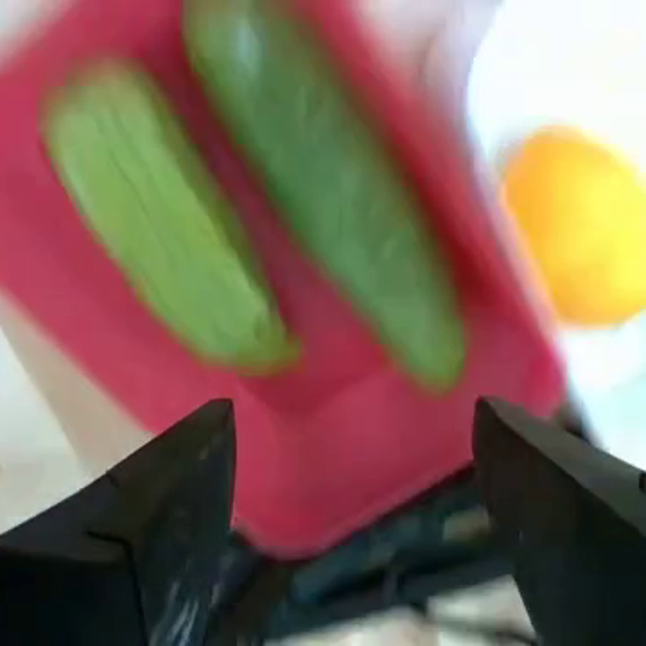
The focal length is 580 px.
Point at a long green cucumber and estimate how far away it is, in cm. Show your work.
Position in the image: (307, 140)
Opposite edges: (283, 216), (386, 152)
Apparent size = sqrt((386 - 283)**2 + (216 - 152)**2) = 121 px
Actual size ~ 4.0 cm
Distance from the camera = focal length * actual size / apparent size = 580 * 4.0 / 121 = 19.2 cm
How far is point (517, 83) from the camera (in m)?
0.211
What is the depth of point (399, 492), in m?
0.220
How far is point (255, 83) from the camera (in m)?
0.171
